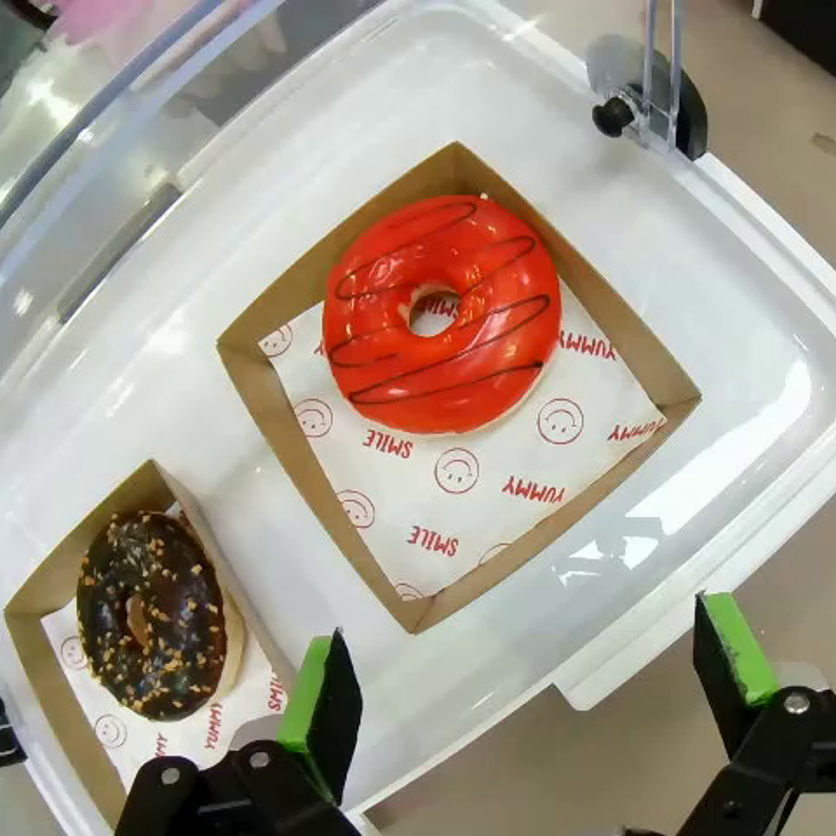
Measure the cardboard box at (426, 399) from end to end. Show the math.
Actual size ≈ 13.6 cm
Endpoints: (307, 499), (588, 265)
Size in pixels = √((588 - 307)² + (499 - 265)²) = 366 px
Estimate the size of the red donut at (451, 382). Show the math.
Actual size ≈ 8.8 cm
Endpoints: (324, 314), (559, 314)
Size in pixels = 559 - 324 = 235 px
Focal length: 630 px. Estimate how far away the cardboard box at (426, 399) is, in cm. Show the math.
Distance = focal length × actual size / size in pixels = 630 × 13.6 / 366 = 23.4 cm
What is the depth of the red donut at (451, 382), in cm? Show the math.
Distance = focal length × actual size / size in pixels = 630 × 8.8 / 235 = 23.6 cm
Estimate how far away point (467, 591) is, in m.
0.22
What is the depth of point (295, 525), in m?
0.26
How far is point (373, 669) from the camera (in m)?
0.24
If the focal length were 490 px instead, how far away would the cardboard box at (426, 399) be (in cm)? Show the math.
Distance = focal length × actual size / size in pixels = 490 × 13.6 / 366 = 18.2 cm
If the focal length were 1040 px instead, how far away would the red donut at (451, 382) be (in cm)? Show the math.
Distance = focal length × actual size / size in pixels = 1040 × 8.8 / 235 = 38.9 cm
